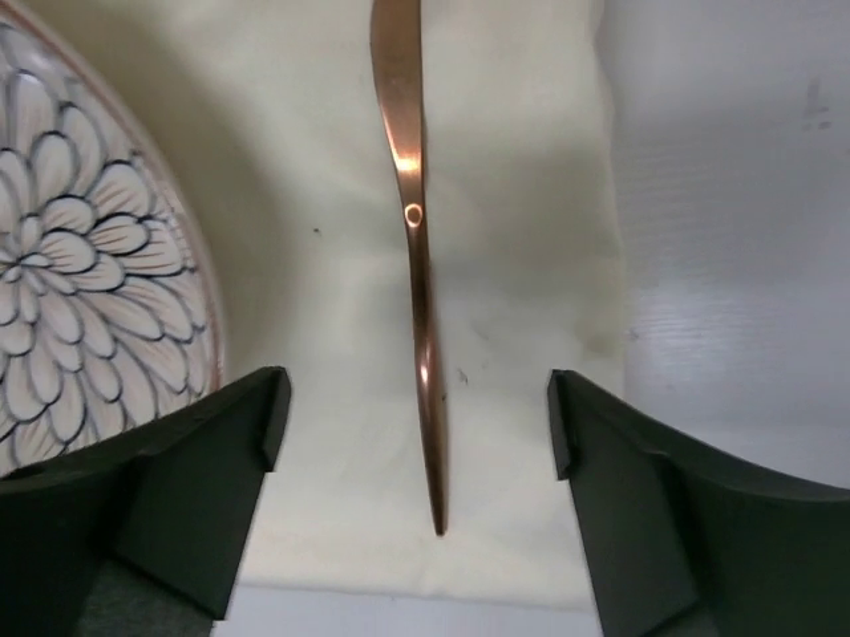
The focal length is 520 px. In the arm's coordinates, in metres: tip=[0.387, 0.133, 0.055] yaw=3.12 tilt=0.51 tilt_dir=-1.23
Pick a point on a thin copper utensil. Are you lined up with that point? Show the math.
Thin copper utensil: at (396, 19)
Spot straight below the gripper: (441, 329)
Error right in the picture ~ -0.012 m
Error up in the picture ~ 0.095 m
Picture right, in the arm's axes = (cos(yaw), sin(yaw)) = (cos(3.12), sin(3.12)) = (-1.000, 0.022)
Picture up, in the arm's axes = (-sin(yaw), cos(yaw)) = (-0.022, -1.000)
Move = error right * picture right + error up * picture up = -0.012 * (-1.000, 0.022) + 0.095 * (-0.022, -1.000) = (0.010, -0.095) m
New position = tip + move = (0.387, 0.133) + (0.010, -0.095) = (0.397, 0.038) m
Distance to move = sqrt(0.010**2 + (-0.095)**2) = 0.096 m
Lined up (within 0.02 m)? 0.096 >= 0.02, so no
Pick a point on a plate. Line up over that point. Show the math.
Plate: at (110, 317)
Spot straight below the gripper: (441, 329)
Error right in the picture ~ -0.130 m
Error up in the picture ~ -0.004 m
Picture right, in the arm's axes = (cos(yaw), sin(yaw)) = (cos(3.12), sin(3.12)) = (-1.000, 0.022)
Picture up, in the arm's axes = (-sin(yaw), cos(yaw)) = (-0.022, -1.000)
Move = error right * picture right + error up * picture up = -0.130 * (-1.000, 0.022) + (-0.004) * (-0.022, -1.000) = (0.130, 0.001) m
New position = tip + move = (0.387, 0.133) + (0.130, 0.001) = (0.517, 0.134) m
Distance to move = sqrt(0.130**2 + 0.001**2) = 0.130 m
Lined up to begin with (within 0.02 m)? 0.130 >= 0.02, so no
